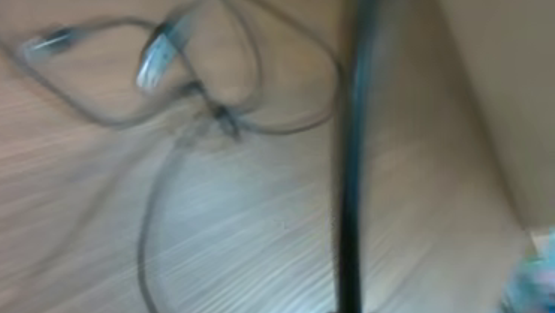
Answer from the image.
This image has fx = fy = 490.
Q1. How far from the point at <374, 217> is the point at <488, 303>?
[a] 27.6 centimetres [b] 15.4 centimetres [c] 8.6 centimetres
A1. [a]

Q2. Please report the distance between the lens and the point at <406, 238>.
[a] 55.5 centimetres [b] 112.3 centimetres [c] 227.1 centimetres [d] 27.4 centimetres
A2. [a]

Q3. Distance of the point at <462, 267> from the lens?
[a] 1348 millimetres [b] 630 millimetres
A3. [b]

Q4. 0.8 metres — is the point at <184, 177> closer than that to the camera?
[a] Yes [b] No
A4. [a]

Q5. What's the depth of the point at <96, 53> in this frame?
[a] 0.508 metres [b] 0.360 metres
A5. [b]

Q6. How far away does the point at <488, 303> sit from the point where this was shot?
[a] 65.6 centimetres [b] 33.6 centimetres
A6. [a]

